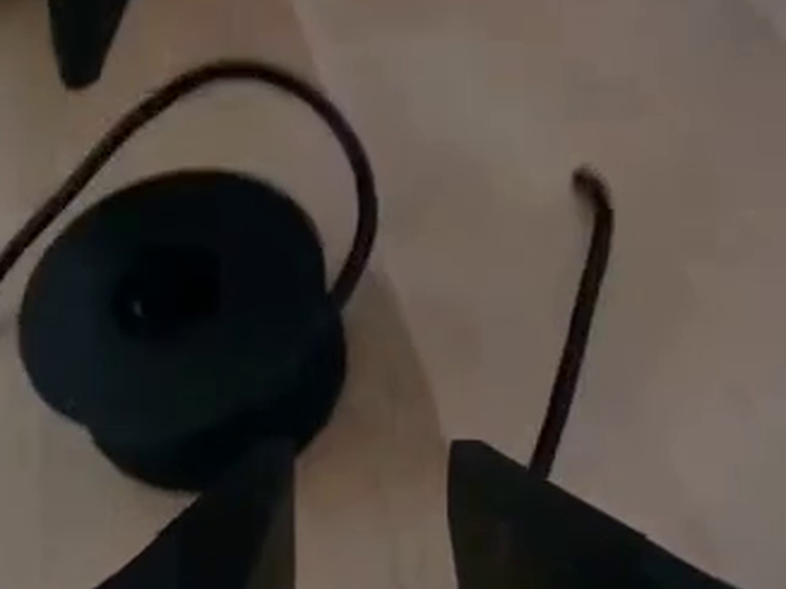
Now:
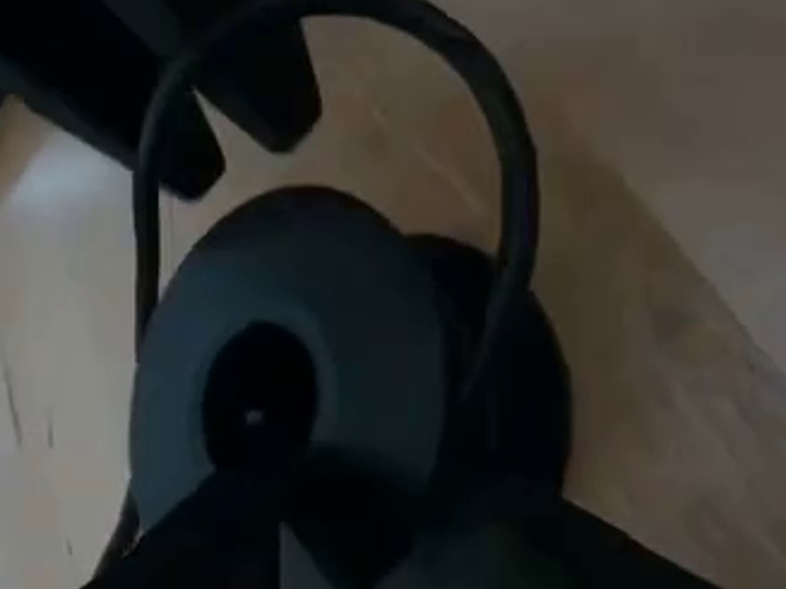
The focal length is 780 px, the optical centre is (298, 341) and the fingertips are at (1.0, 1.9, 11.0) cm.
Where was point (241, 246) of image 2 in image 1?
[186, 196]
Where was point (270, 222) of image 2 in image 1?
[212, 190]
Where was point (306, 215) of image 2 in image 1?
[244, 195]
